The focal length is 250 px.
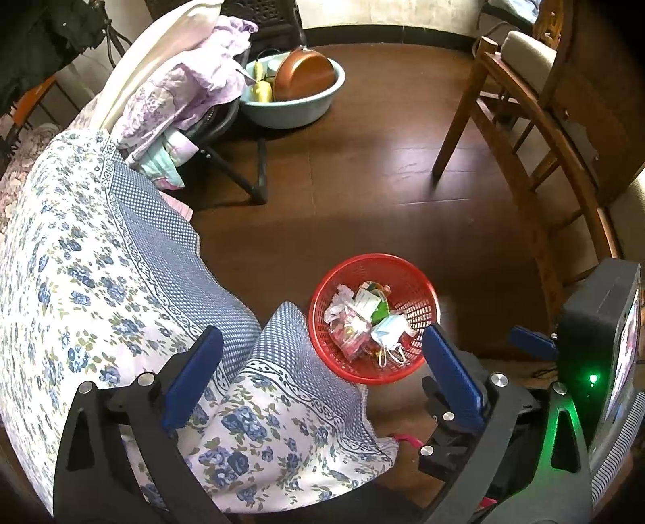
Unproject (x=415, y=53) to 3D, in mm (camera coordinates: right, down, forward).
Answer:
(496, -1097, 926)

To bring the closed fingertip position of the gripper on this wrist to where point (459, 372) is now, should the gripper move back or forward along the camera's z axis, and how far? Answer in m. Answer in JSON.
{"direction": "back", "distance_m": 0.061}

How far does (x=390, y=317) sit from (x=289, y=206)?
40.1 centimetres

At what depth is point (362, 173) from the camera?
667mm

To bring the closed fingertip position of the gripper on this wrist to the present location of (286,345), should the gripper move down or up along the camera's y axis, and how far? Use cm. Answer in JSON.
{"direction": "down", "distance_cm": 5.2}

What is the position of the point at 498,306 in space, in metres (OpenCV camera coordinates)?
(0.454, 0.127, 0.516)

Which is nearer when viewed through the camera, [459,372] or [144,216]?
[459,372]

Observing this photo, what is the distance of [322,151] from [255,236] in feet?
1.07

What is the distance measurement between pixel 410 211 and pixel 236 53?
608 millimetres

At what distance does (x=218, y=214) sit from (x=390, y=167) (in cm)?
51.5

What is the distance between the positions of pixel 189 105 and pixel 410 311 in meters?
0.55

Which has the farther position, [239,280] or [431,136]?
[431,136]

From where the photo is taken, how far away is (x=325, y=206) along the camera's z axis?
0.64 m

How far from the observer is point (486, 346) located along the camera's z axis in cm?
48.9

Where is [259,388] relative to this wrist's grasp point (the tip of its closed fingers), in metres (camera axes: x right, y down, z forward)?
(-0.042, 0.052, 0.015)

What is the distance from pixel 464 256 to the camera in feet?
1.86

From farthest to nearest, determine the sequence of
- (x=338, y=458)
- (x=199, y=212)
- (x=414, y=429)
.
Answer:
(x=199, y=212) → (x=414, y=429) → (x=338, y=458)

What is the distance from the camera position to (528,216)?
0.973 feet

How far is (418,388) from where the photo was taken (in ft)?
1.56

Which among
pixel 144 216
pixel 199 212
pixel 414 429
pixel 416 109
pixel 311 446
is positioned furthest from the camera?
pixel 416 109

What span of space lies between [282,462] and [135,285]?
0.593 ft

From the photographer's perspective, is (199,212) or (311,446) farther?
(199,212)

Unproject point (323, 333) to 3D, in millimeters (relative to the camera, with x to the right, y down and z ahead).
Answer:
(1, 126, 402)

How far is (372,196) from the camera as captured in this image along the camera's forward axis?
0.64 metres

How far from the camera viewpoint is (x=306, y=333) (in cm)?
35.6

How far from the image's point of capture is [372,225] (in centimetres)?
61.2

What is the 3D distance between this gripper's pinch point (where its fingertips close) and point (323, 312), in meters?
0.29
